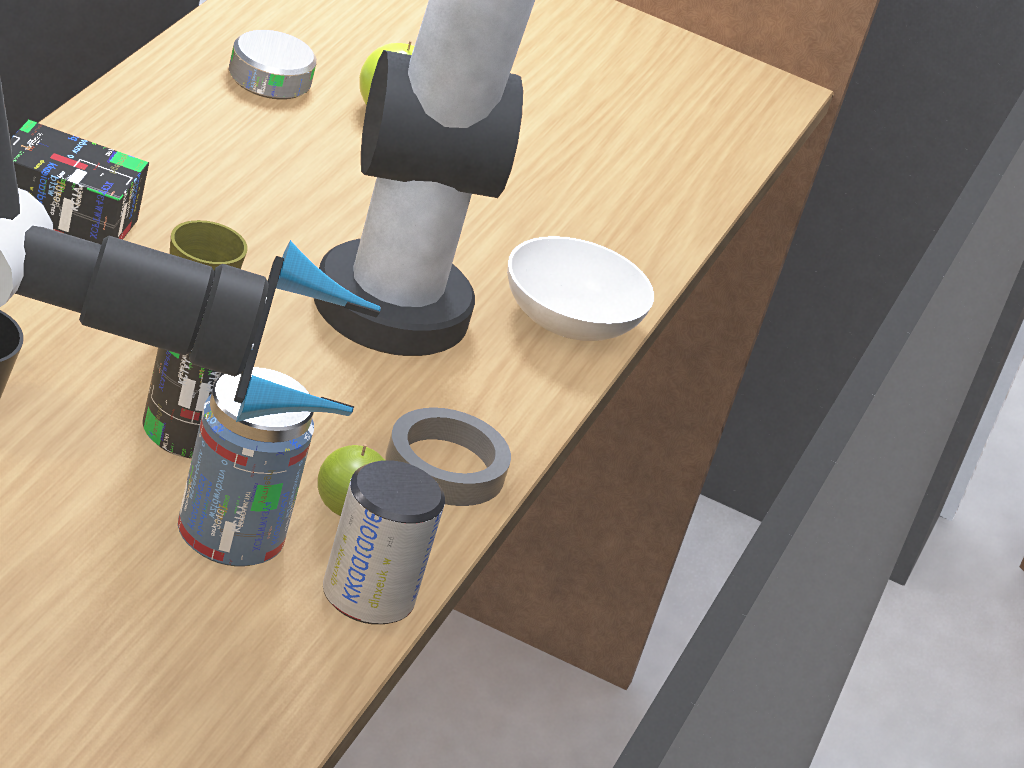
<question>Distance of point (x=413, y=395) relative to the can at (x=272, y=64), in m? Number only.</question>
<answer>0.50</answer>
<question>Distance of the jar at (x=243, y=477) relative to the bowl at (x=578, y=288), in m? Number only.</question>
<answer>0.59</answer>
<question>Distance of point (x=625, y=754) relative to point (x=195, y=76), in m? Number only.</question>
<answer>1.47</answer>
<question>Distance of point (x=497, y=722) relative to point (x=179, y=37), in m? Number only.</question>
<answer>1.07</answer>
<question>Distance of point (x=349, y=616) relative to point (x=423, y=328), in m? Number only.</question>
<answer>0.38</answer>
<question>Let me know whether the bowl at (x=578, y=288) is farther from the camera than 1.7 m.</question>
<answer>yes</answer>
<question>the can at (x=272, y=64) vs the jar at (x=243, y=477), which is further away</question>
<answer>can</answer>
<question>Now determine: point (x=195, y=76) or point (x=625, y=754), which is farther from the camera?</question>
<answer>point (x=195, y=76)</answer>
